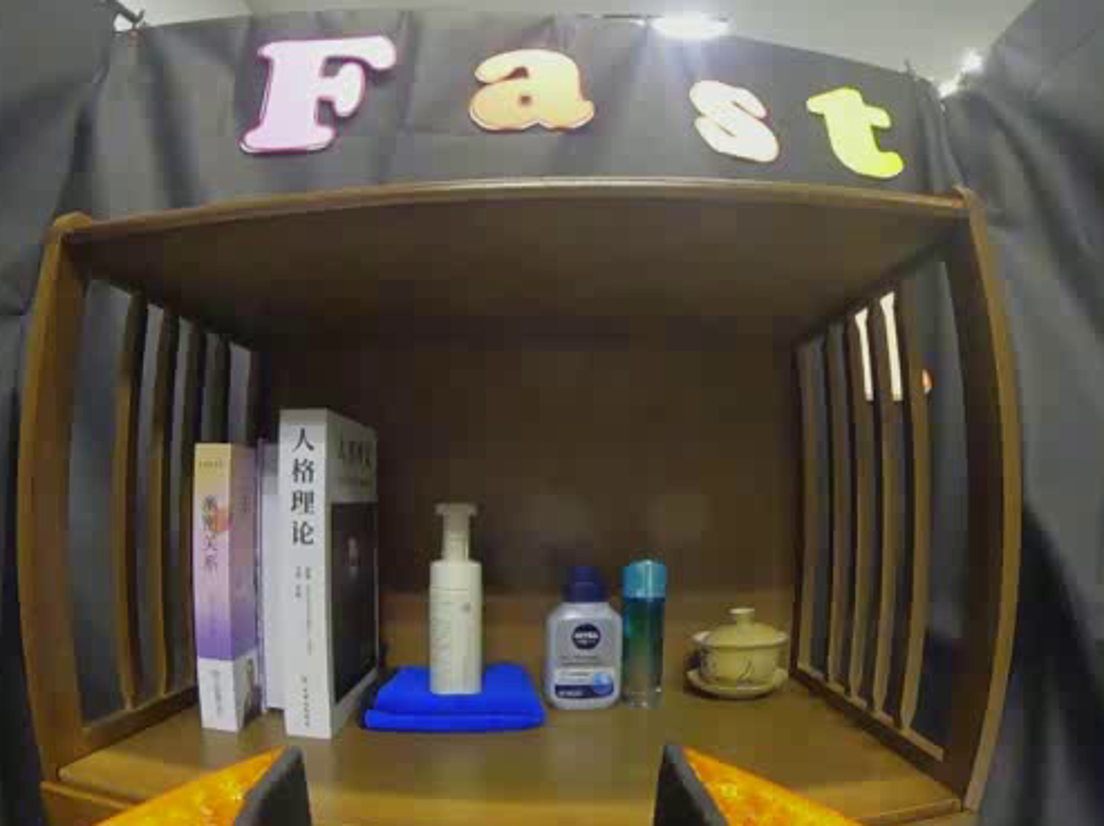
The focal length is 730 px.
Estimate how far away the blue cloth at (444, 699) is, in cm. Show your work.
Actual size: about 12.6 cm
Edge pixels: (369, 703), (535, 695)
Apparent size = sqrt((535 - 369)^2 + (703 - 695)^2) = 166 px
Distance = focal length * actual size / apparent size = 730 * 12.6 / 166 = 55.4 cm
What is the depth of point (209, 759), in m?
0.416
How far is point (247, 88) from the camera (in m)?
1.161
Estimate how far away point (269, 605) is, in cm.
51.0
